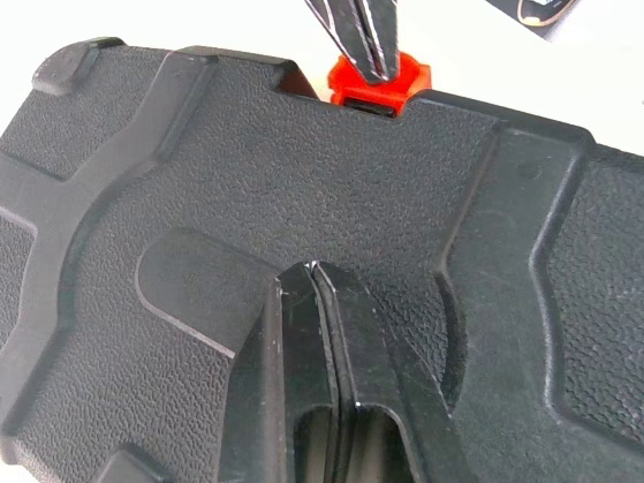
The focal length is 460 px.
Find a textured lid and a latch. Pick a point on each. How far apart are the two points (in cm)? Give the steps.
Textured lid: pixel (138, 208), depth: about 13.6 cm
Latch: pixel (373, 87), depth: about 12.2 cm
Gap in the image plane: about 7.4 cm
Depth gap = 13.6 - 12.2 = 1.4 cm
Straight-line distance = sqrt(gap in the image plane^2 + depth gap^2) = sqrt(7.4^2 + 1.4^2) = 7.5 cm
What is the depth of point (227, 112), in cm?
13.6
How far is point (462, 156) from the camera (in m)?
0.11
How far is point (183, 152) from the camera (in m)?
0.14
